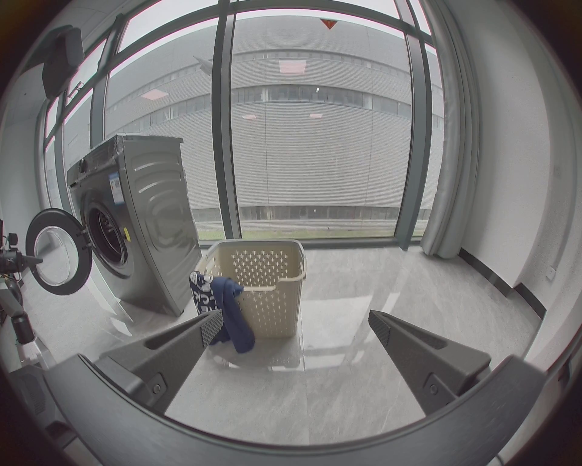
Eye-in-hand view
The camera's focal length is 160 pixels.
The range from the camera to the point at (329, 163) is 109.1cm.
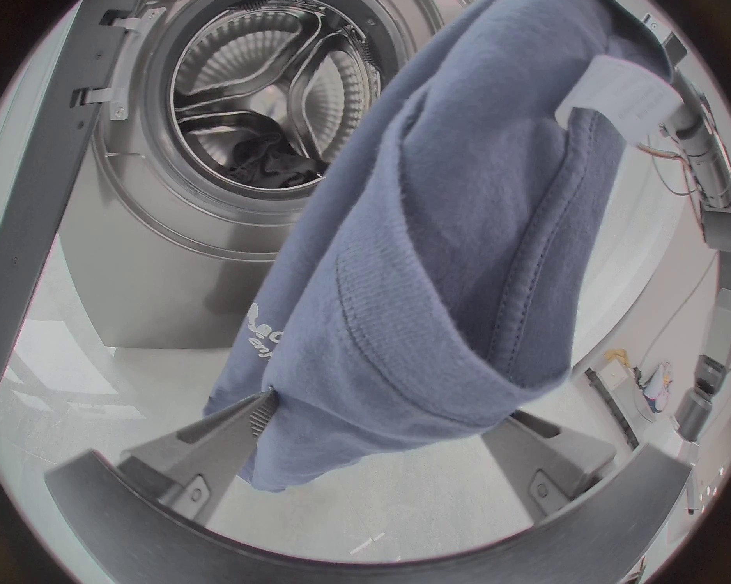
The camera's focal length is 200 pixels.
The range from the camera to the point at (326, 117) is 40.2cm.
